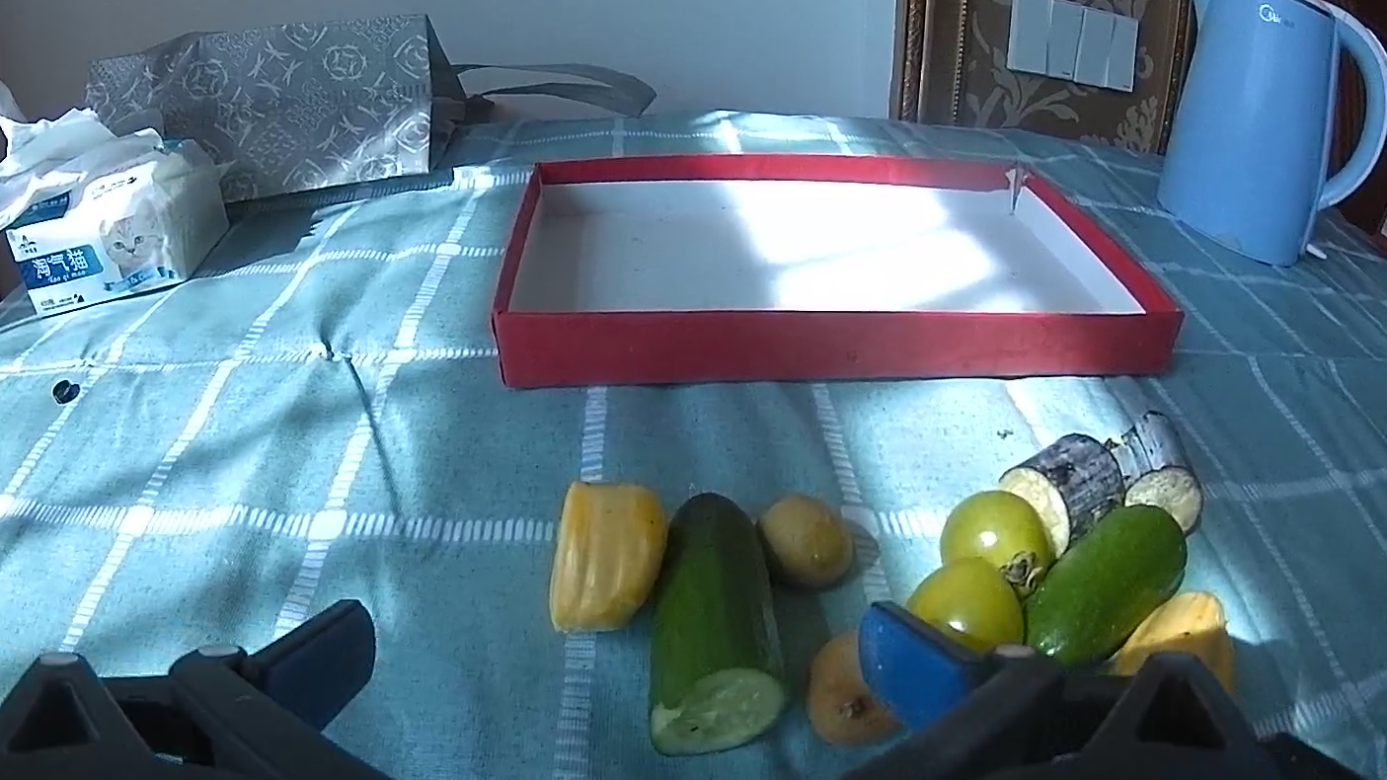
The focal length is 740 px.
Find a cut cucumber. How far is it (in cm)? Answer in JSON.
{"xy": [720, 694], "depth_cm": 15.9}
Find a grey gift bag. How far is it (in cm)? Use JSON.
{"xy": [292, 106], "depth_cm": 45.6}
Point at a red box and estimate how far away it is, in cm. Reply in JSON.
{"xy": [731, 266], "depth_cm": 36.3}
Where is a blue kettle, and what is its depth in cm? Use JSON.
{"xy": [1219, 163], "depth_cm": 40.5}
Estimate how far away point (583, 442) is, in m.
0.266
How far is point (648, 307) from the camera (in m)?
0.335
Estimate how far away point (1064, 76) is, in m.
0.619
